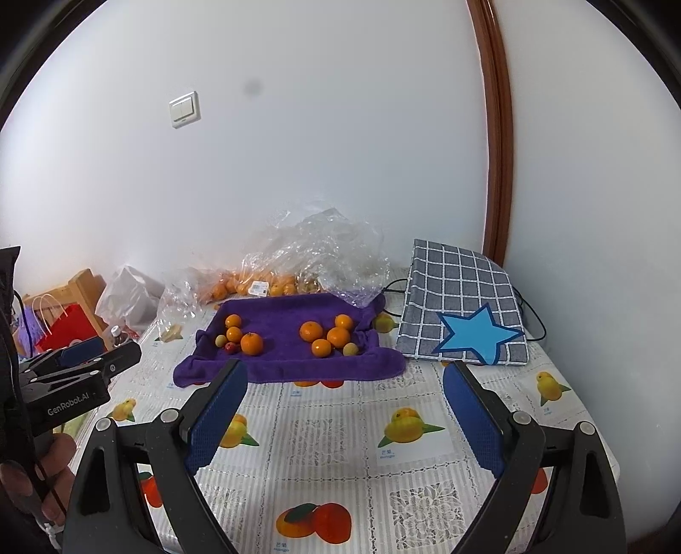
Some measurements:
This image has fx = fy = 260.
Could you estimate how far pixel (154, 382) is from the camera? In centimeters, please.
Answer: 39.0cm
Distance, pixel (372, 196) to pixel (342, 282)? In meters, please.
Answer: 0.242m
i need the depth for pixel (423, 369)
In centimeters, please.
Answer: 39.6cm
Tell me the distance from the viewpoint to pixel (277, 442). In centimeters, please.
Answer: 30.1cm
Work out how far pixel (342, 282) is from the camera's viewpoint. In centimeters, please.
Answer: 58.1cm
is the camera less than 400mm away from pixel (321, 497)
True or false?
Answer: true
